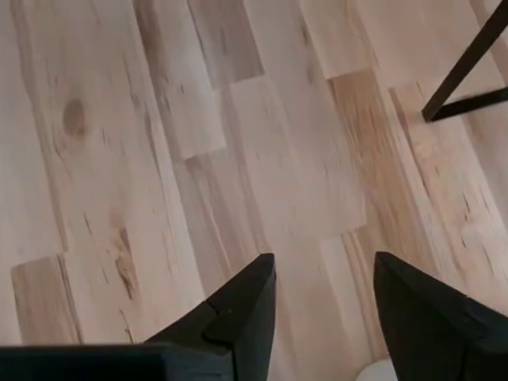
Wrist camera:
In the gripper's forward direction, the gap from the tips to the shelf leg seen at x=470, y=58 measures 12 centimetres.
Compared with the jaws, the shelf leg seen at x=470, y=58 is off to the right.
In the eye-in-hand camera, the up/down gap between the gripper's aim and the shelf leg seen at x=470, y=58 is 6 centimetres up.
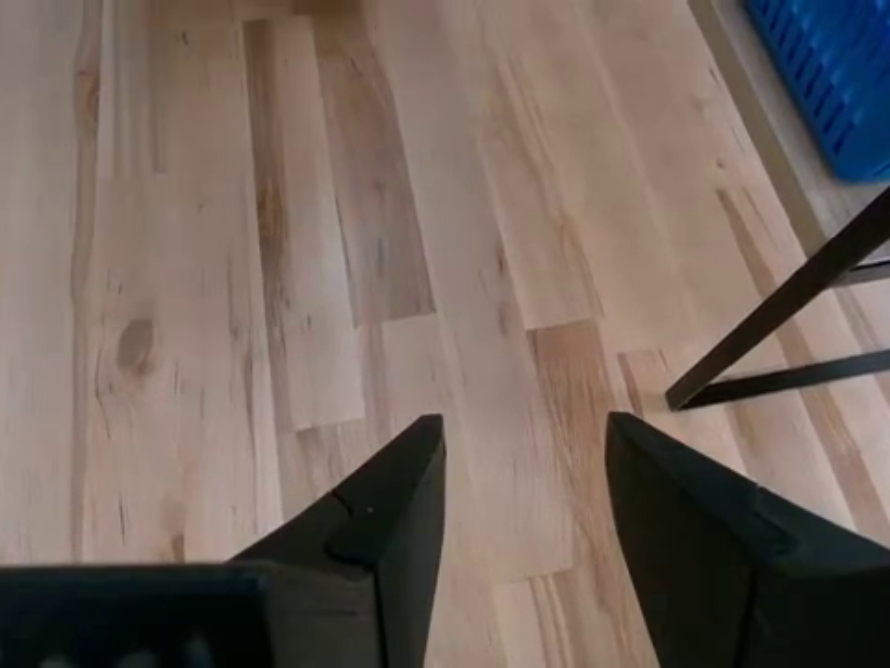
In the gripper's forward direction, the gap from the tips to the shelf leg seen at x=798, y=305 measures 9 centimetres.
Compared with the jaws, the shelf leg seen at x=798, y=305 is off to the right.
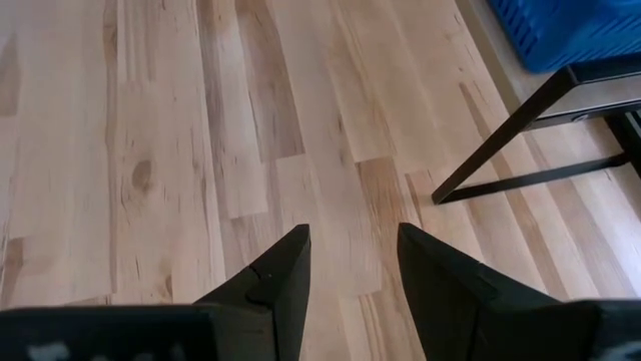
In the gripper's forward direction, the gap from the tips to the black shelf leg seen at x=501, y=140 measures 9 centimetres.
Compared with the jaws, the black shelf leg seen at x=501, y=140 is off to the right.
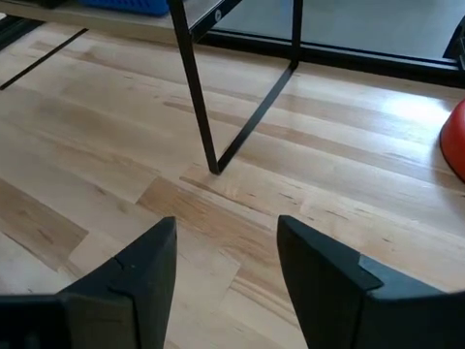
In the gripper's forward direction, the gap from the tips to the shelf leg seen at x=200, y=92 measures 15 centimetres.
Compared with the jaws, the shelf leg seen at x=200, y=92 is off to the left.
